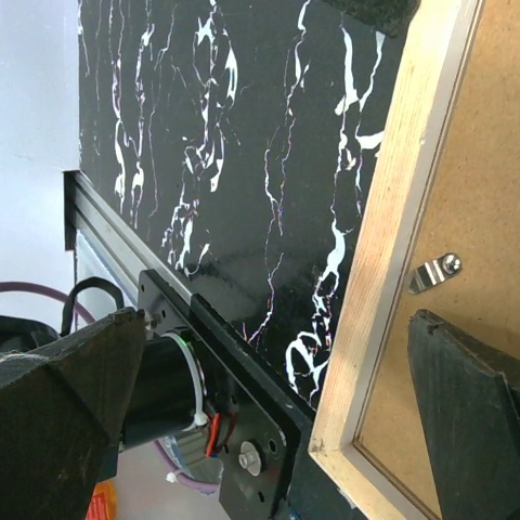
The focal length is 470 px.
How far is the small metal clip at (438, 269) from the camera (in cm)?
15.7
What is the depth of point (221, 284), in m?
0.281
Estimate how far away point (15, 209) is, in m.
0.486
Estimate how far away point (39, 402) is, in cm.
8.8
